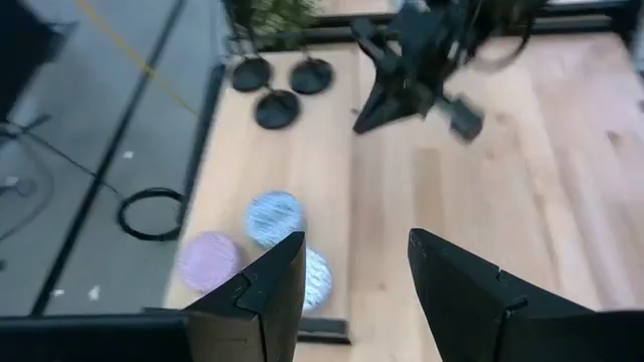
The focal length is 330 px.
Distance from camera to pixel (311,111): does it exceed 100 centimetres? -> No.
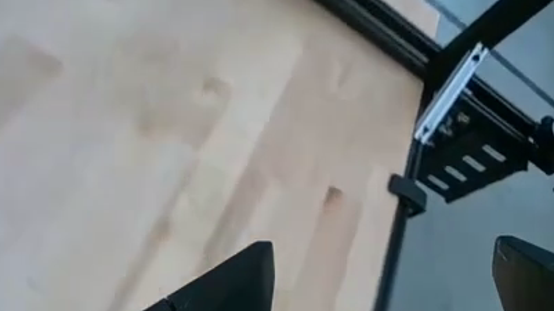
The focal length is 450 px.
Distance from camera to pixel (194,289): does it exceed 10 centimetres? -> No.
